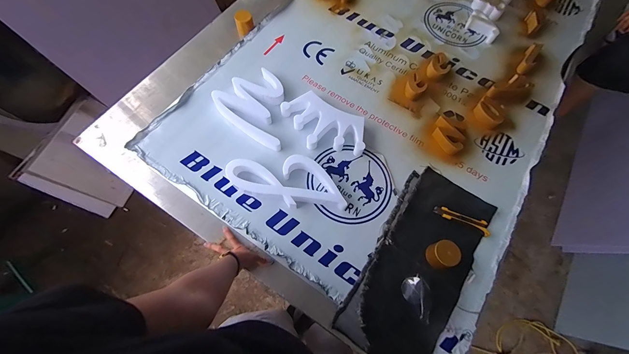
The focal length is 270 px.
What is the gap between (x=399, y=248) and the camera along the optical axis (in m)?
0.711

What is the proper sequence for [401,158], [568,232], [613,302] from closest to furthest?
[401,158]
[613,302]
[568,232]

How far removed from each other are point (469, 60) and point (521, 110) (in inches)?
10.01

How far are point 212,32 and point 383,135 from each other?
29.30 inches

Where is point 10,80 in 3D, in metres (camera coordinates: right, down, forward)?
(-1.326, -0.420, 1.182)

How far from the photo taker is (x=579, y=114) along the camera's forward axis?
174.5 cm

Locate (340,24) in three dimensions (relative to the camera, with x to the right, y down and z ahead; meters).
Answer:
(0.100, -0.588, 1.045)

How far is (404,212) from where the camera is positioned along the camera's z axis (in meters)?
0.757

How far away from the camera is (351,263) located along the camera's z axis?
2.292 ft

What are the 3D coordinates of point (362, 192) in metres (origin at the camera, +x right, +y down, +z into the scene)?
(0.139, 0.045, 0.785)

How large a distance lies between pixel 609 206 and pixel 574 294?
51.6 centimetres

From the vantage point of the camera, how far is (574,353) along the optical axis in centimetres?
131.9

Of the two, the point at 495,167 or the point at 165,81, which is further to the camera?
the point at 165,81

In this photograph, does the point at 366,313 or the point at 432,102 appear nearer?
the point at 366,313

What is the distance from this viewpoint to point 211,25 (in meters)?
1.035

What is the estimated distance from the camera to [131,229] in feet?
5.189

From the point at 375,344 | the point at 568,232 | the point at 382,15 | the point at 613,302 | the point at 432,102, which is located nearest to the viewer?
the point at 375,344

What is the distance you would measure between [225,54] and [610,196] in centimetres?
208.1

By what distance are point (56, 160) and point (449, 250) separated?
177.8 cm

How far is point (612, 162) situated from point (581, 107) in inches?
16.07

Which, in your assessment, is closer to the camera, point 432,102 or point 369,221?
point 369,221

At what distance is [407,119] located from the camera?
89.0 centimetres

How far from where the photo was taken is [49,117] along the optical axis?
1331 mm
